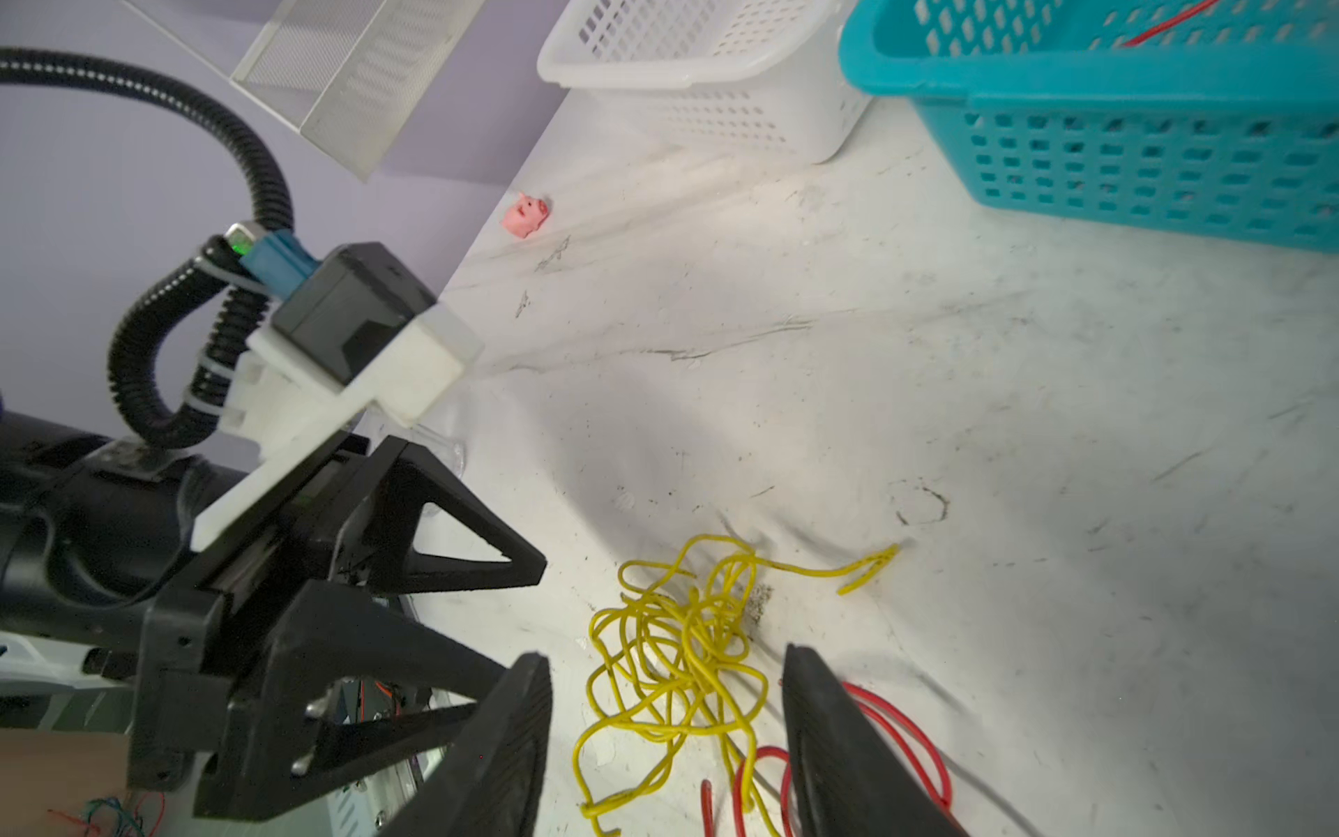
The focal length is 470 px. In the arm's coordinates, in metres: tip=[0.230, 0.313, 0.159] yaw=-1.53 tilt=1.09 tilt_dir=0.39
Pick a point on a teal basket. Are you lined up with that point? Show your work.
Teal basket: pixel (1183, 132)
Where the gripper would land if it went straight down: (843, 680)
Gap right in the image: about 0.144 m
Gap up in the image: about 0.131 m
Image right, in the arm's axes = (cos(yaw), sin(yaw)) = (cos(-1.53), sin(-1.53)) = (0.041, -0.999)
Image up, in the arm's axes = (-sin(yaw), cos(yaw)) = (0.999, 0.041)
Move = gap right * image right + gap up * image up = 0.144 * (0.041, -0.999) + 0.131 * (0.999, 0.041) = (0.137, -0.138) m
Target = tip + move = (0.230, 0.313) + (0.137, -0.138) = (0.367, 0.175) m
Distance to move = sqrt(0.137^2 + (-0.138)^2) = 0.194 m
Lined up (within 0.02 m)? 0.194 >= 0.02, so no
